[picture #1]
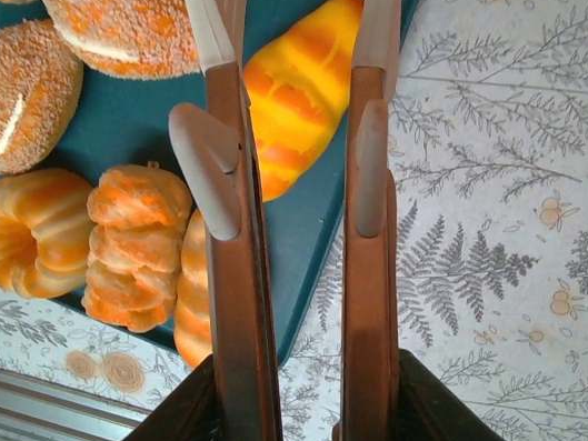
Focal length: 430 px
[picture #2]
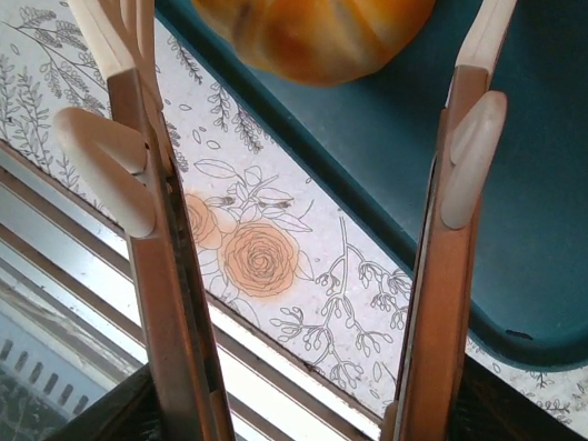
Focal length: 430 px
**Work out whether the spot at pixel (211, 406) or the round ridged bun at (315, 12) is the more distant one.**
The round ridged bun at (315, 12)

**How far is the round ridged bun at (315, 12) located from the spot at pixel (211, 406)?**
11.1 centimetres

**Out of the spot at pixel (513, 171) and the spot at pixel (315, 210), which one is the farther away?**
The spot at pixel (315, 210)

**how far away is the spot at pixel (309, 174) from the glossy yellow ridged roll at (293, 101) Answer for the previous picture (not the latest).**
5.9 centimetres

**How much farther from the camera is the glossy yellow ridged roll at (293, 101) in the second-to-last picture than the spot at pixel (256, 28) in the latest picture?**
8.9 centimetres

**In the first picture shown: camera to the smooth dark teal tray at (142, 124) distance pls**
28.7 centimetres

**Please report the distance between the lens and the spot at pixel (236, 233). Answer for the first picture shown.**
7.8 centimetres

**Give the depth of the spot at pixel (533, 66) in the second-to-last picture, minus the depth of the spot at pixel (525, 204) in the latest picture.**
6.0 centimetres

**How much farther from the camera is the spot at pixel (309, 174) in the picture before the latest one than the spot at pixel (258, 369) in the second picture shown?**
4.9 centimetres

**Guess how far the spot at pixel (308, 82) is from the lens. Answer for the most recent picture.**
14.9 centimetres

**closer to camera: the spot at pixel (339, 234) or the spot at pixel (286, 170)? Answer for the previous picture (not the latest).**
The spot at pixel (286, 170)

